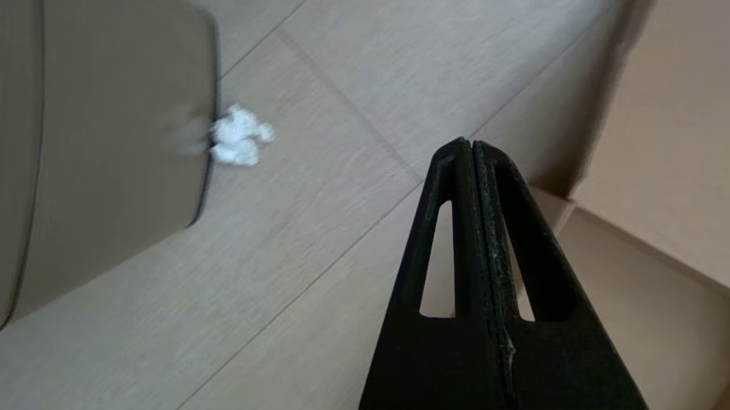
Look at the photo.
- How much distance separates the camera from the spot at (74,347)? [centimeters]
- about 59.0 centimetres
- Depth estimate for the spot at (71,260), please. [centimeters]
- about 31.6 centimetres
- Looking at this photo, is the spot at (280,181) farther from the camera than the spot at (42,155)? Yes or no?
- yes
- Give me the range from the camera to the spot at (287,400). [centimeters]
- about 59.0 centimetres
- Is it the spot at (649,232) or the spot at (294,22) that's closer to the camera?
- the spot at (649,232)
